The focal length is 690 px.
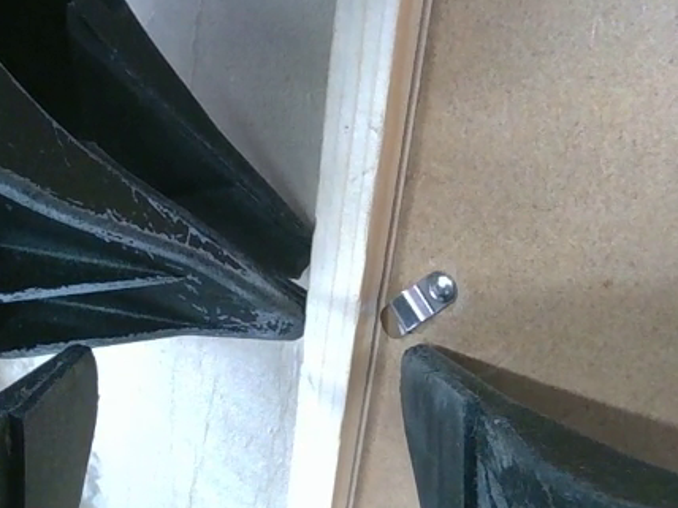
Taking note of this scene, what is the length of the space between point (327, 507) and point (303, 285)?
59 millimetres

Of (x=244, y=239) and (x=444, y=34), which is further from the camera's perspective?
(x=244, y=239)

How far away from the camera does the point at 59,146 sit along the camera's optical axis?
116mm

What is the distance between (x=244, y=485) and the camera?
236 millimetres

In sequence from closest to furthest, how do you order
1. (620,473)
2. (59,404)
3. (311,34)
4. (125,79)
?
1. (620,473)
2. (59,404)
3. (125,79)
4. (311,34)

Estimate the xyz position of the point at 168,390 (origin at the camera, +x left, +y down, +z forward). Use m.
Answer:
(0.065, 0.052, 0.255)

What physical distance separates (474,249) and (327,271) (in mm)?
33

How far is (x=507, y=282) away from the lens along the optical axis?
0.444 feet

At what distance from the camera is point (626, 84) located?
113mm

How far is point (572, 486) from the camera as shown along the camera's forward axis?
7.7cm

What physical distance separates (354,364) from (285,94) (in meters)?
0.069

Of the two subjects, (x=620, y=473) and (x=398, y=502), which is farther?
(x=398, y=502)

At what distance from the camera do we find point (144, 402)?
27.2 centimetres

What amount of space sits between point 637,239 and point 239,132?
10.8cm

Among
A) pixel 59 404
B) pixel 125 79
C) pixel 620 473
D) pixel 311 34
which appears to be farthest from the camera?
pixel 311 34

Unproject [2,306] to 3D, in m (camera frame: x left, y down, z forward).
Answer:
(0.079, 0.012, 0.152)

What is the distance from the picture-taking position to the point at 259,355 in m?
0.211

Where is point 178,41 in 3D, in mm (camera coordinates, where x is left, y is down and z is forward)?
(46, -61, 196)

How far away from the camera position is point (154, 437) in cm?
27.4

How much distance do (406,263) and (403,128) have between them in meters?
0.029

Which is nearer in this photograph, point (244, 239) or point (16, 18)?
point (16, 18)

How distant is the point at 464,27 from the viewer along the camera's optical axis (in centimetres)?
12.8

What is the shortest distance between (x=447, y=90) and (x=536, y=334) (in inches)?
1.91
